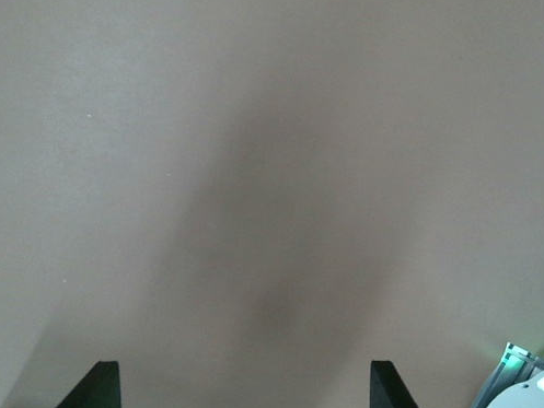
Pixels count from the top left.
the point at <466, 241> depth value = 541 millimetres.
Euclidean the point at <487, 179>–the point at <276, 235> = 280 millimetres.
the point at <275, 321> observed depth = 494 millimetres.
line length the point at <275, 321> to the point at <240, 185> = 166 millimetres.
